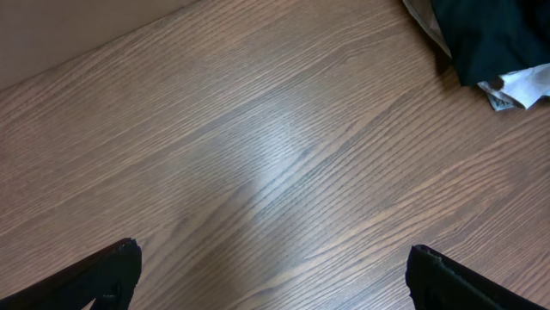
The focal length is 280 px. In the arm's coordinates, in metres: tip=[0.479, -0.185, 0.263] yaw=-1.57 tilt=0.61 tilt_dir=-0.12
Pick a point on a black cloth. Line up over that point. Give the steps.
Black cloth: pixel (495, 30)
Spot straight below the gripper: (257, 213)
Error right in the picture ≈ 0.275 m
Error up in the picture ≈ 0.217 m
Picture right, in the arm's axes = (cos(yaw), sin(yaw)) = (cos(-1.57), sin(-1.57)) = (0.001, -1.000)
Picture up, in the arm's axes = (-sin(yaw), cos(yaw)) = (1.000, 0.001)
Move = error right · picture right + error up · picture up = 0.275 · (0.001, -1.000) + 0.217 · (1.000, 0.001) = (0.217, -0.275) m
Goal = tip + move = (0.479, -0.185) + (0.217, -0.275) = (0.696, -0.460) m
Distance to move = √(0.217² + (-0.275)²) = 0.350 m
Already lined up (within 0.02 m)? 0.350 ≥ 0.02, so no
